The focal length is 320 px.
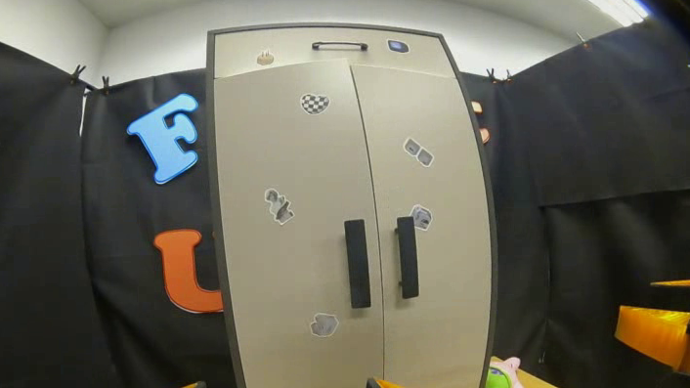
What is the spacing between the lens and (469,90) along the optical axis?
1.25m

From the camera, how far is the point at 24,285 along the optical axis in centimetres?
45.7

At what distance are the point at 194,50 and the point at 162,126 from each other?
16.52 inches

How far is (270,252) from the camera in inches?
17.71

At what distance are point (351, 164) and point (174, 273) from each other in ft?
2.41

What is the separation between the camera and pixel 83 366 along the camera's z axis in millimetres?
557

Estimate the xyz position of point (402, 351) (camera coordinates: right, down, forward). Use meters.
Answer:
(0.108, 0.295, 0.462)

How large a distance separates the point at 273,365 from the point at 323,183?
1.132 feet

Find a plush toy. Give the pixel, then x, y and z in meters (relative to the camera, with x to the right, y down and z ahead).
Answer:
(506, 380), at (0.470, 0.524, 0.618)

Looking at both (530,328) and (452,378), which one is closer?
(452,378)

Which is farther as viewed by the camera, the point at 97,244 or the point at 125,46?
the point at 125,46

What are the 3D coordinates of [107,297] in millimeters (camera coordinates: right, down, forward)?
(-767, 352, 746)

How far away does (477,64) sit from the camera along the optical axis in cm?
135.8

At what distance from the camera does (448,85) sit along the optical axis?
1.862ft

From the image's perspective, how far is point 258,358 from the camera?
16.83 inches

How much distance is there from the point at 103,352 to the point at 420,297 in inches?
39.73

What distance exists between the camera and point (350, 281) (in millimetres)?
448

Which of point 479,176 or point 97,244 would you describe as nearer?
point 479,176
